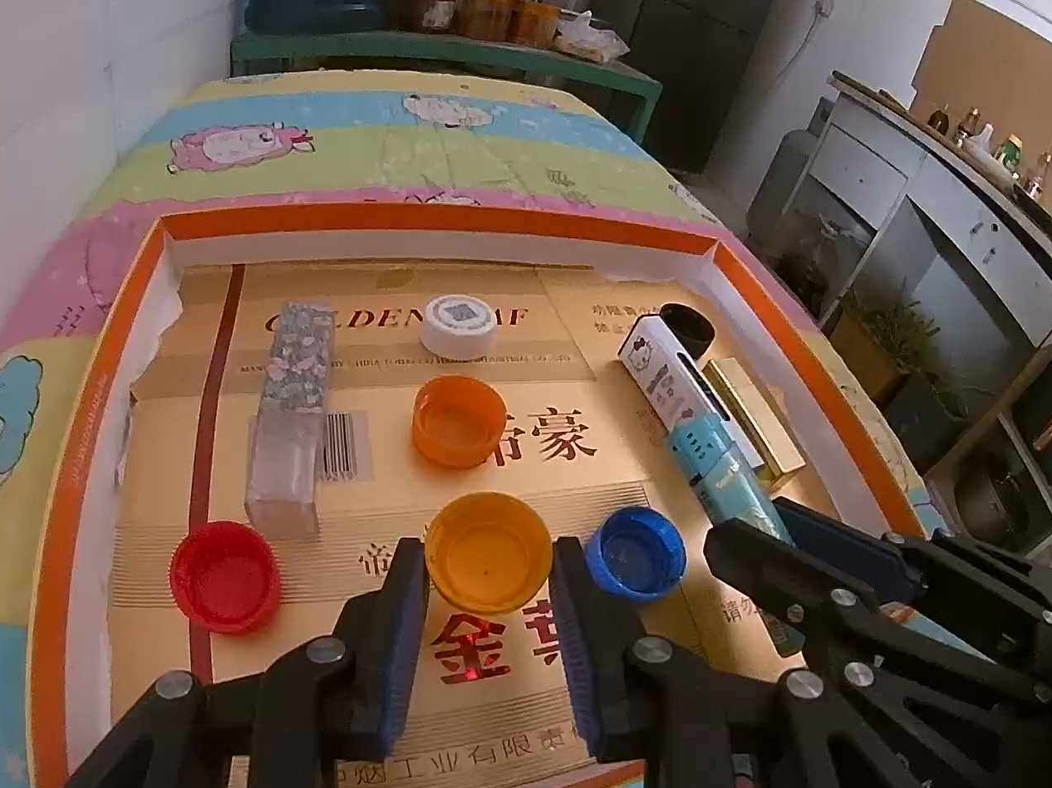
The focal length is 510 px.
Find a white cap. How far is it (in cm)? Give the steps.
Pixel: (457, 322)
Endpoints: (423, 327), (496, 327)
Span in pixels = 496 - 423 = 73 px
Actual span ≈ 2.8 cm
Depth = focal length · actual span / span in pixels = 510 · 2.8 / 73 = 19.6 cm
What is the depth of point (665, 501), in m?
0.175
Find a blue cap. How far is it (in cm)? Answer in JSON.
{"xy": [637, 550], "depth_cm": 15.5}
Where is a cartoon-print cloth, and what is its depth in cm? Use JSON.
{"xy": [328, 134], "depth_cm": 34.3}
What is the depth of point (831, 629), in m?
0.090
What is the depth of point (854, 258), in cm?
112.1
